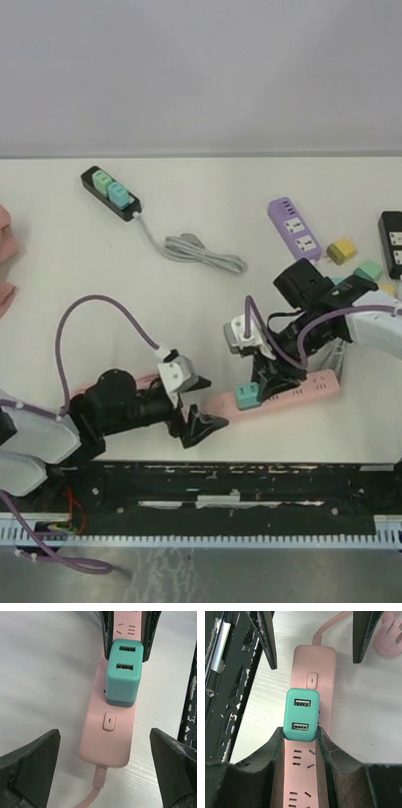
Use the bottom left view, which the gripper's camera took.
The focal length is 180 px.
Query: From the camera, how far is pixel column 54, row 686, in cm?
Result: The depth is 22.7 centimetres.
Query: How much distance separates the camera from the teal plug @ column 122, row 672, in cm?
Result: I'd say 13.0 centimetres.
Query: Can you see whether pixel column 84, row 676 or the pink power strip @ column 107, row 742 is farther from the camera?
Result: Pixel column 84, row 676 is further away.
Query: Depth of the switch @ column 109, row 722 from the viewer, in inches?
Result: 6.0 inches, roughly.
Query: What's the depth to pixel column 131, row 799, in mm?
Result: Around 177 millimetres.
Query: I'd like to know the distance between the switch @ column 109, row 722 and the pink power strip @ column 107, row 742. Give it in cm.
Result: Around 1.8 centimetres, point to point.
